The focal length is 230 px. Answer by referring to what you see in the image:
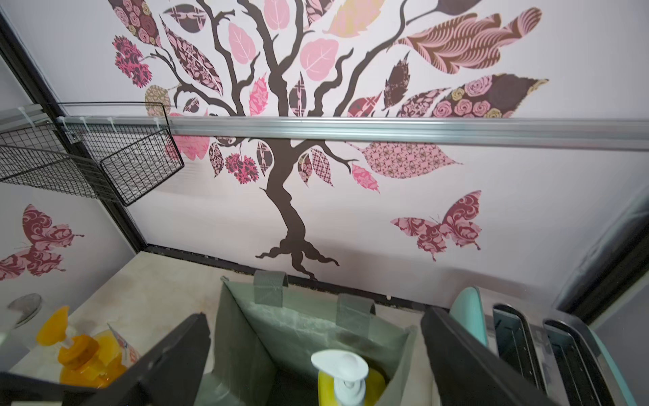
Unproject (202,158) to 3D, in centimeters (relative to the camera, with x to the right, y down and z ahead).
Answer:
(-27.7, -8.3, 55.2)

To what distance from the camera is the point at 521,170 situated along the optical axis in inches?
15.07

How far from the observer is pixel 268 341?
37.0cm

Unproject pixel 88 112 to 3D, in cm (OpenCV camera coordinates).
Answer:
(-55.0, -18.6, 54.6)

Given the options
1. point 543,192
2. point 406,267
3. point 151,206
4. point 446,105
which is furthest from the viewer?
point 151,206

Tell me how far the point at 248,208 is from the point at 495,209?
0.548m

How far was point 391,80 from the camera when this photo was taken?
1.176 feet

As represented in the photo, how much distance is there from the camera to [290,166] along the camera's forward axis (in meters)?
0.504

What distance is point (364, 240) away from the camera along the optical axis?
22.04 inches

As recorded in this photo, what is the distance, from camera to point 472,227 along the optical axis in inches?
18.38

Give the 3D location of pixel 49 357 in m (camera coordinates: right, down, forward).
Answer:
(-0.596, 0.338, 0.507)

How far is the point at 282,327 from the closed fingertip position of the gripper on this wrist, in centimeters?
25.5

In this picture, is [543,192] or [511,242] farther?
[511,242]

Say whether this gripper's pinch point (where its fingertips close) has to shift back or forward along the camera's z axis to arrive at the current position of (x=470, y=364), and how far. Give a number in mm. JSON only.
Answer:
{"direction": "back", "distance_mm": 27}

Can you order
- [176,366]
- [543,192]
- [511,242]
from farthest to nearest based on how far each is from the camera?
1. [511,242]
2. [543,192]
3. [176,366]

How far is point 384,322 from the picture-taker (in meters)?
0.247

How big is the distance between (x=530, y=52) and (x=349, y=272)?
0.525 meters

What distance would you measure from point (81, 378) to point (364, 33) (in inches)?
24.14

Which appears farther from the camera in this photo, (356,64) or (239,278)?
(239,278)

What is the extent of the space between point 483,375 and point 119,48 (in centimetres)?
65.6

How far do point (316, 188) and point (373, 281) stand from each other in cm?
28.8

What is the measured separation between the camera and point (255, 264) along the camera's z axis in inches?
27.63

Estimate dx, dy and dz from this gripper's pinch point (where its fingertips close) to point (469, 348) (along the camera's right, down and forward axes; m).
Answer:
(0.046, -0.007, -0.027)

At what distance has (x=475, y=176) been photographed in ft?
1.344

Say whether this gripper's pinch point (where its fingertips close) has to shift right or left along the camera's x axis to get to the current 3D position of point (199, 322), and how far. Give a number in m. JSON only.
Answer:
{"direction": "left", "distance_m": 0.047}

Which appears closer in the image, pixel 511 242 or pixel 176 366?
pixel 176 366

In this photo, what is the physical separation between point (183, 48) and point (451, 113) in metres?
0.480
